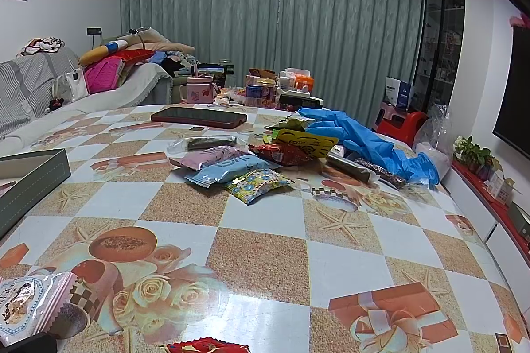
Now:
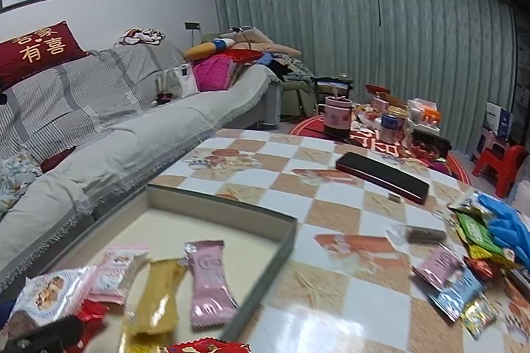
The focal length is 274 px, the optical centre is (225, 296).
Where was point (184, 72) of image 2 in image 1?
[75, 77]
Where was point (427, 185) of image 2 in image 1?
[245, 116]
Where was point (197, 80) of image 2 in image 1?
[88, 83]
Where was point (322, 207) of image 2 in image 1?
[114, 146]
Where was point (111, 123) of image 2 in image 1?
[5, 133]
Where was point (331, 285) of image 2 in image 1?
[85, 191]
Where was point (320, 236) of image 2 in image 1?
[96, 163]
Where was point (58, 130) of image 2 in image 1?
out of view
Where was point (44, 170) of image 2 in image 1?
out of view
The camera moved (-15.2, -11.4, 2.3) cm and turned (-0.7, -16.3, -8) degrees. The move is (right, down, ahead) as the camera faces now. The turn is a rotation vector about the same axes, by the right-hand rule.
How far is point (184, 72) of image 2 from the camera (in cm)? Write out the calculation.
In image 1: (75, 77)
Lens distortion: too large to triangulate
Estimated depth: about 127.2 cm
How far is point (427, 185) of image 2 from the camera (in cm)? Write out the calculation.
In image 1: (245, 116)
Lens distortion: too large to triangulate
Estimated depth: about 33.3 cm
